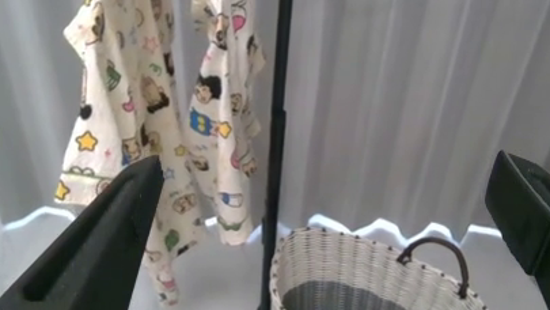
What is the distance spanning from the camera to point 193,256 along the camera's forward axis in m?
1.471

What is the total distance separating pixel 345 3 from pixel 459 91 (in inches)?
18.39

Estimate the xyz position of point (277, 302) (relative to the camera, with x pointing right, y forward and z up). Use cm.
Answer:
(0.6, 76.7, -26.0)

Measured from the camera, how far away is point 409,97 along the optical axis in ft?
4.571

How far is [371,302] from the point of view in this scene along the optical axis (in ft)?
3.271

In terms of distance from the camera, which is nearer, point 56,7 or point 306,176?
point 56,7

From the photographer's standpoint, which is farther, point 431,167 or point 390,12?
point 431,167

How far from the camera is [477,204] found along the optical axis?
1602mm

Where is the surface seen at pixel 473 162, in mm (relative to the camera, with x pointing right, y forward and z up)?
(700, 1519, -26)

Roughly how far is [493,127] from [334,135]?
1.742ft

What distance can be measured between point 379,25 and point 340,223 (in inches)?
29.83

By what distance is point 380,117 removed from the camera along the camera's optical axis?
1424 millimetres

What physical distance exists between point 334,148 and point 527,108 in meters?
0.646

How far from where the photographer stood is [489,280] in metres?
1.502

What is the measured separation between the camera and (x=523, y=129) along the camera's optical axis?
145.8cm

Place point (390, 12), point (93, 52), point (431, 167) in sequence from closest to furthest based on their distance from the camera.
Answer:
point (93, 52)
point (390, 12)
point (431, 167)

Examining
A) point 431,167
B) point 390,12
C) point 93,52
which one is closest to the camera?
point 93,52

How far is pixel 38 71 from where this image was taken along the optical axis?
1.354m

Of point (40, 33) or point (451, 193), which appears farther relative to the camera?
point (451, 193)

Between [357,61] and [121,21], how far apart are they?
0.805m

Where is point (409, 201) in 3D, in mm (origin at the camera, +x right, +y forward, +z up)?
(502, 1611, -174)

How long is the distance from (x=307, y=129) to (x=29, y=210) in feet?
3.440

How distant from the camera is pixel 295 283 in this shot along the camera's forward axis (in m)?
0.996
